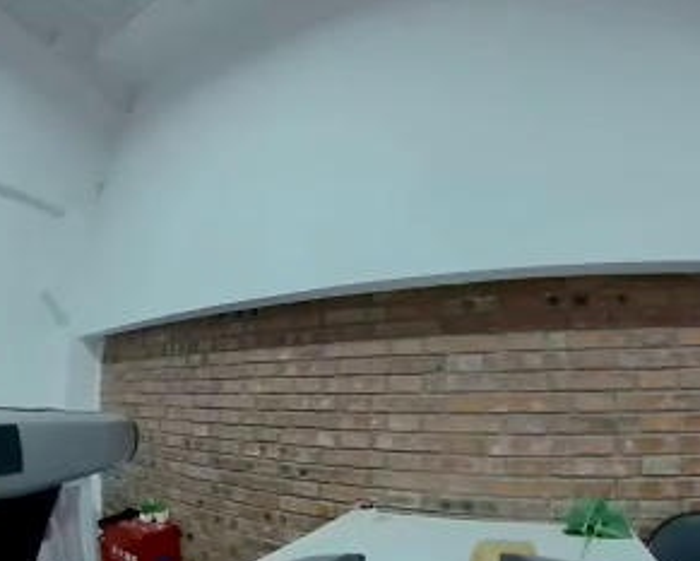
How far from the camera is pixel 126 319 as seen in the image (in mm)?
1615

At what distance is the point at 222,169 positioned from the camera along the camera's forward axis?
1.546 metres

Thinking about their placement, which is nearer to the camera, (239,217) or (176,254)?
(239,217)

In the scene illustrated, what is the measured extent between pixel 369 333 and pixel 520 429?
0.541m

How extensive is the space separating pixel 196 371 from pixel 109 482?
0.951m

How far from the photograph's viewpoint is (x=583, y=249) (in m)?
0.774

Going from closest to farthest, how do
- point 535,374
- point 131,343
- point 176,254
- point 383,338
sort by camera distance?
point 535,374
point 383,338
point 176,254
point 131,343

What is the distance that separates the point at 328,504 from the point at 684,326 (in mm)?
1173

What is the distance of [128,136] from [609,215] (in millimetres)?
2619

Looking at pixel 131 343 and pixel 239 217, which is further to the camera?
pixel 131 343

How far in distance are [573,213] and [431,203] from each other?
37.8 cm

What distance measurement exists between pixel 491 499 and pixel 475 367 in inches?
14.61

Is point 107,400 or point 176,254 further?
point 107,400

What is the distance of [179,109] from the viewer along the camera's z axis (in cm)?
198.5

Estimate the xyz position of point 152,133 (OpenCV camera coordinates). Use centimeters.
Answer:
(-112.4, -86.1, 205.6)

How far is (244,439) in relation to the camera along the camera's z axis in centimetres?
124.6

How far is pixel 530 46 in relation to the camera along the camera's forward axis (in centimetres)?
105.3

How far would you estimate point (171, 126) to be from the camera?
1.953m

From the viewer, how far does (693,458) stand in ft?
1.865

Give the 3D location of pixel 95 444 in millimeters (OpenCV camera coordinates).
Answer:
(-120, 66, 143)

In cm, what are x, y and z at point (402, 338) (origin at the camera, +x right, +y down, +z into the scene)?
(15.5, 16.9, 106.8)

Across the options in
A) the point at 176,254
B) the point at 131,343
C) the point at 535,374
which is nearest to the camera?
the point at 535,374

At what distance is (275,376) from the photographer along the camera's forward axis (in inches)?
49.50
